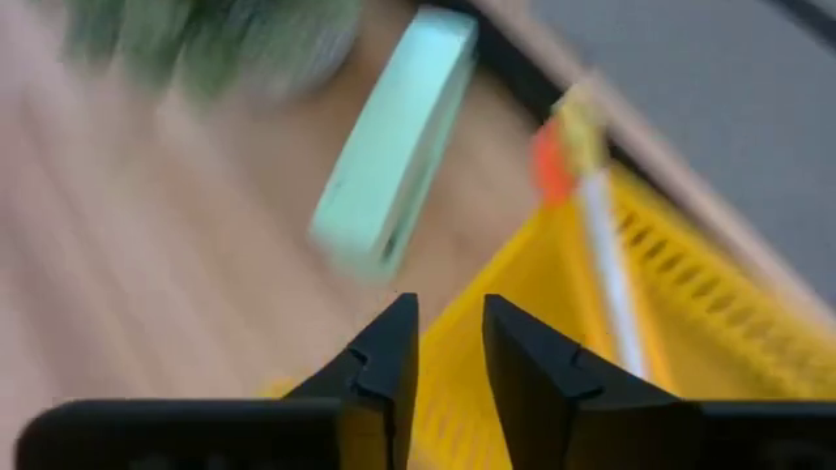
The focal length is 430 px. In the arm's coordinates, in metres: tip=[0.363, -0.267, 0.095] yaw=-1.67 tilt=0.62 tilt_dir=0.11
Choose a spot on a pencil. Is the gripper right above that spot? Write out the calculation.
Pencil: pixel (597, 235)
Where the gripper would land: (466, 324)
Error right in the image ≈ 0.045 m
Error up in the image ≈ 0.026 m
Image right, in the arm's axes = (cos(yaw), sin(yaw)) = (cos(-1.67), sin(-1.67)) = (-0.099, -0.995)
Image up, in the arm's axes = (-sin(yaw), cos(yaw)) = (0.995, -0.099)
Move = error right × image right + error up × image up = 0.045 × (-0.099, -0.995) + 0.026 × (0.995, -0.099) = (0.021, -0.047) m
Goal = tip + move = (0.363, -0.267) + (0.021, -0.047) = (0.384, -0.314) m
Distance to move = √(0.021² + (-0.047)²) = 0.051 m
Lined up (within 0.02 m)? 0.051 ≥ 0.02, so no
